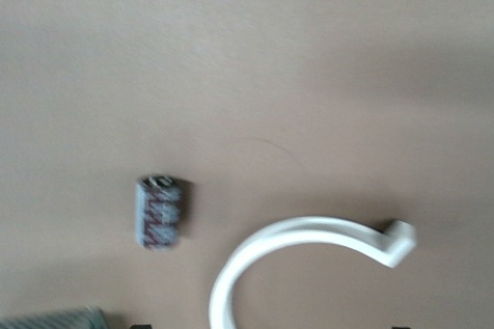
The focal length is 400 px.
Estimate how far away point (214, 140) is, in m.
0.280
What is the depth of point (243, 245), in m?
0.301
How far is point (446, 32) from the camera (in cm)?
24.1
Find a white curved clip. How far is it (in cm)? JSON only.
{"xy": [387, 248], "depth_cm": 27.0}
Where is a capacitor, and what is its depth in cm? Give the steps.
Position in the image: (159, 191)
Endpoints: (158, 249), (159, 175)
Span in the image = sqrt((159 - 158)**2 + (249 - 175)**2) = 74 px
Physical span ~ 5.3 cm
Depth = focal length * physical span / span in the image = 400 * 5.3 / 74 = 28.6 cm
